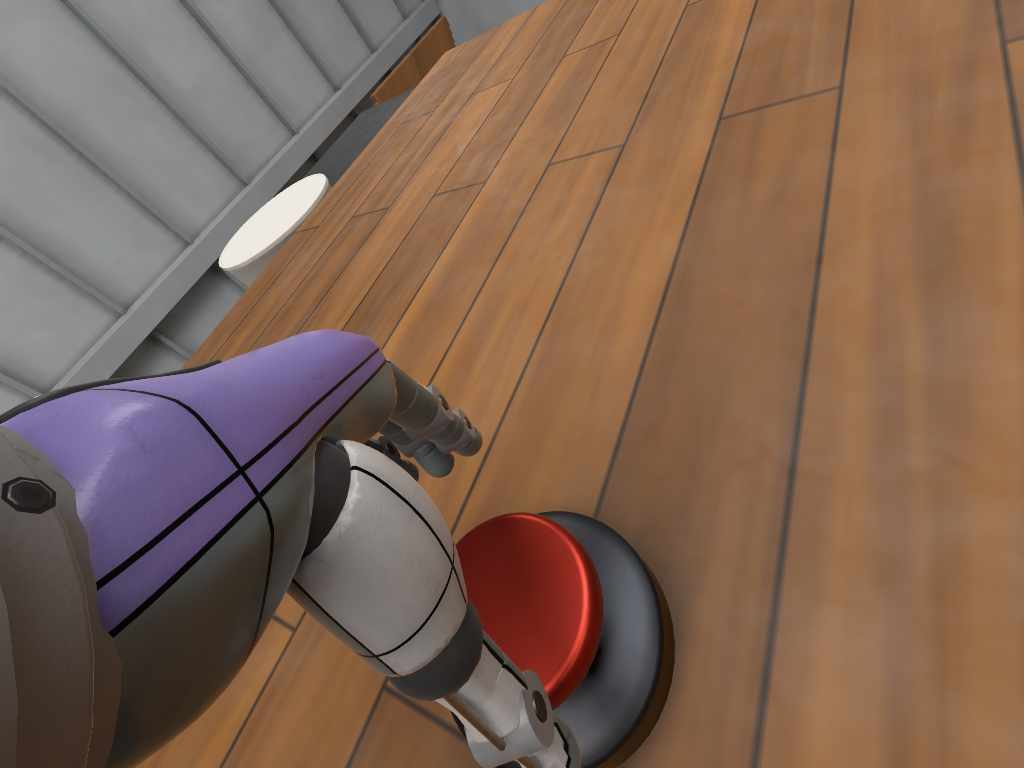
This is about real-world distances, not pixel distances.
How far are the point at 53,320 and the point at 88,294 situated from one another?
0.204 meters

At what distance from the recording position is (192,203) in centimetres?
298.2

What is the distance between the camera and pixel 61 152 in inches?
98.38

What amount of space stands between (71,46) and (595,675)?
3.761 m

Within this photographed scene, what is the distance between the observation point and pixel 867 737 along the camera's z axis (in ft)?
0.494

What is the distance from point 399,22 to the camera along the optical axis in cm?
418.2

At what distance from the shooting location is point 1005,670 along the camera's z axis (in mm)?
145

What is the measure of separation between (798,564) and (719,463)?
52mm

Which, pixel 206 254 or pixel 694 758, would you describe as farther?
pixel 206 254

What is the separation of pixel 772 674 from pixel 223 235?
352.7cm

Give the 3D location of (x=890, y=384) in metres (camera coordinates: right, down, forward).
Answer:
(0.161, 0.000, 0.208)

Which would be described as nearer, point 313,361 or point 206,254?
point 313,361

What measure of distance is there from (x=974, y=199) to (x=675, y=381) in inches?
6.59

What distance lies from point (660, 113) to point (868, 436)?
353 millimetres

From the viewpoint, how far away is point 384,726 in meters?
0.226

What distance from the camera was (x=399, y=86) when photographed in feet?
11.160

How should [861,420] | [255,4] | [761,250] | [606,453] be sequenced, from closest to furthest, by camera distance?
[861,420] → [606,453] → [761,250] → [255,4]

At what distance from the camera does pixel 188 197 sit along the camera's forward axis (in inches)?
116.69

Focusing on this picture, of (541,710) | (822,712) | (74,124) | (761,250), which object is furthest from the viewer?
(74,124)

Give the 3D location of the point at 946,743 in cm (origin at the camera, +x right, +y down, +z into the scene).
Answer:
(12.7, 10.5, 14.2)

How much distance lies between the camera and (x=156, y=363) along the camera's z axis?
286.6 centimetres

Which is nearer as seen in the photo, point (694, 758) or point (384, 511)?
point (384, 511)

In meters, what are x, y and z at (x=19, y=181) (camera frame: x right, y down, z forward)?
(-2.404, -0.988, 2.382)
